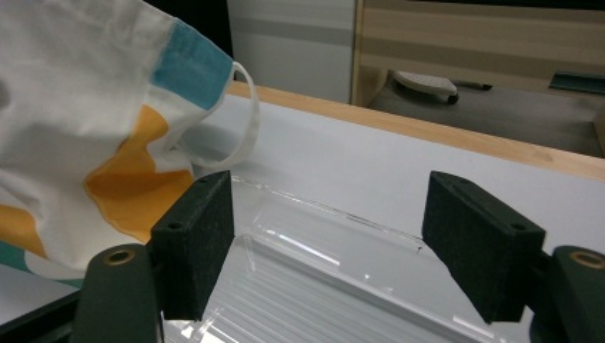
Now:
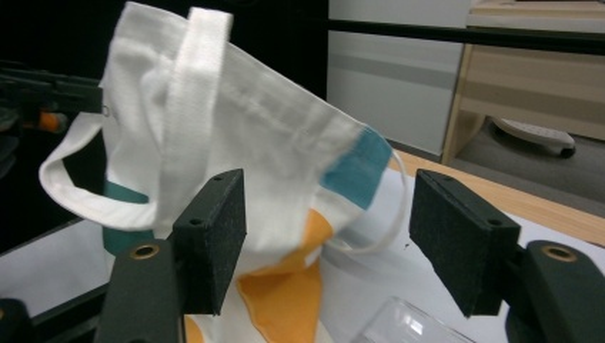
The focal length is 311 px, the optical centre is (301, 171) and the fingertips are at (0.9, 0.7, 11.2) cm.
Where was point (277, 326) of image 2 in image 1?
[133, 221]
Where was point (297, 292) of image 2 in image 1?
[159, 200]
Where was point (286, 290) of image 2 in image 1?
[147, 199]
